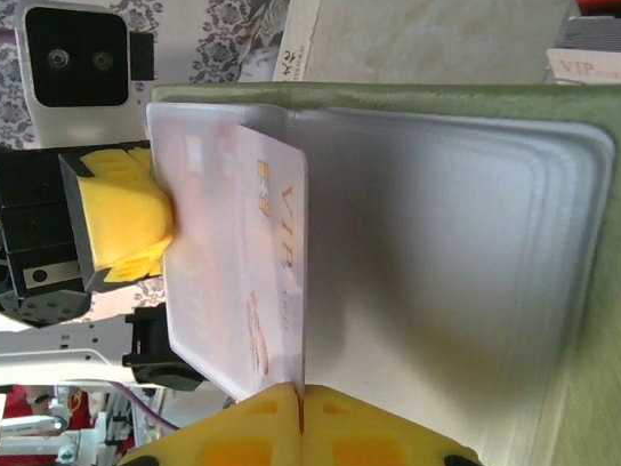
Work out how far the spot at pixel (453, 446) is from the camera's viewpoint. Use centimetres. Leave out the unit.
6.6
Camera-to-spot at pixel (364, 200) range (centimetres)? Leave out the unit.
10.0
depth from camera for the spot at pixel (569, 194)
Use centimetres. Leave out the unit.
7.1
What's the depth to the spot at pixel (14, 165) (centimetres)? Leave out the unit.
18.9
